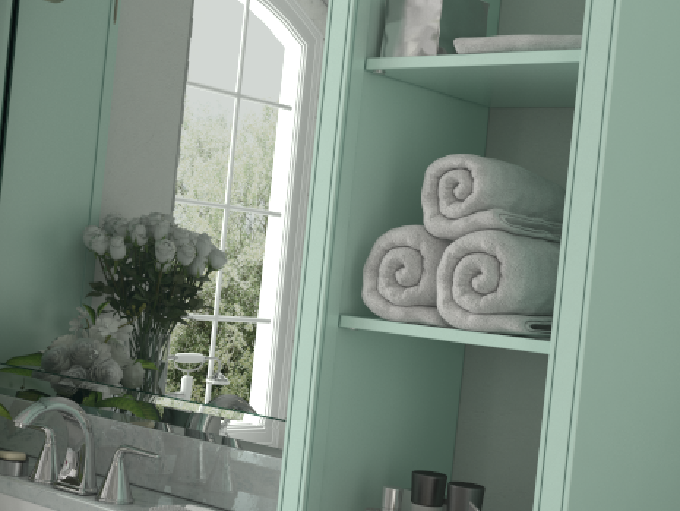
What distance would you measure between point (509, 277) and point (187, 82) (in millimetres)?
1192

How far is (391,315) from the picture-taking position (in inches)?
80.1

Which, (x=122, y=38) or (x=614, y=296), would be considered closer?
(x=614, y=296)

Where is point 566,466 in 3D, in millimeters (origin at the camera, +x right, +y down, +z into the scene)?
(306, 287, 1804)

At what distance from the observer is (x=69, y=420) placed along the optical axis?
2.72 metres

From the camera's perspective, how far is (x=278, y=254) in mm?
2694

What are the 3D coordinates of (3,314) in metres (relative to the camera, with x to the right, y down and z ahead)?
(-0.85, 0.15, 3.22)

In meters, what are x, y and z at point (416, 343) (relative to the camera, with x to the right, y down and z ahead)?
(0.13, 0.15, 2.29)

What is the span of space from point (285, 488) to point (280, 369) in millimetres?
603

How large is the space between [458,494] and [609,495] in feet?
0.80

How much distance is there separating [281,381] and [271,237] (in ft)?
0.98

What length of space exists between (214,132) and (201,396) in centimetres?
58

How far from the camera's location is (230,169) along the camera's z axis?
9.16 ft

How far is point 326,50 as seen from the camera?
2.10 m

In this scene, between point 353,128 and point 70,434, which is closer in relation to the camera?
point 353,128

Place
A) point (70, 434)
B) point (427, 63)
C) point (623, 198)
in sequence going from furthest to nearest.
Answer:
1. point (70, 434)
2. point (427, 63)
3. point (623, 198)

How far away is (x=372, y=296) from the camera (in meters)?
2.05

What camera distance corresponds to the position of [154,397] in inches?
113

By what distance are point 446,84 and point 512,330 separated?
48 centimetres

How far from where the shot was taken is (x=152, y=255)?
291 centimetres

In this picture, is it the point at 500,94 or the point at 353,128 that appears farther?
the point at 500,94

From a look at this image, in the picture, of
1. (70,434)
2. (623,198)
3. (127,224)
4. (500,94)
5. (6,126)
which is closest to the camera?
(623,198)

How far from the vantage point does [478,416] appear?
94.1 inches
